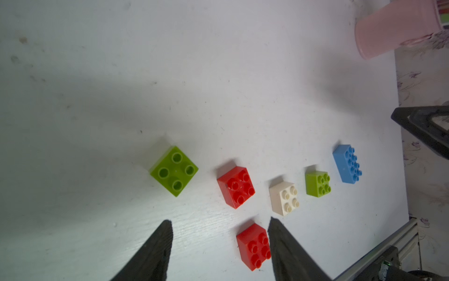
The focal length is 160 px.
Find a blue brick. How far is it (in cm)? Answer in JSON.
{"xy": [348, 166], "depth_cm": 27.9}
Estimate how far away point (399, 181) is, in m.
0.437
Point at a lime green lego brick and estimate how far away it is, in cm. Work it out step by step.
Location: (173, 170)
Edges: (160, 157), (187, 183)
Span in pixels = sqrt((187 - 160)^2 + (183 - 157)^2) = 37 px
True span: about 3.3 cm
Distance from the camera = focal length * true span / span in pixels = 160 * 3.3 / 37 = 14.3 cm
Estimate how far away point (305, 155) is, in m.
0.255
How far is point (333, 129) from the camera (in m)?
0.295
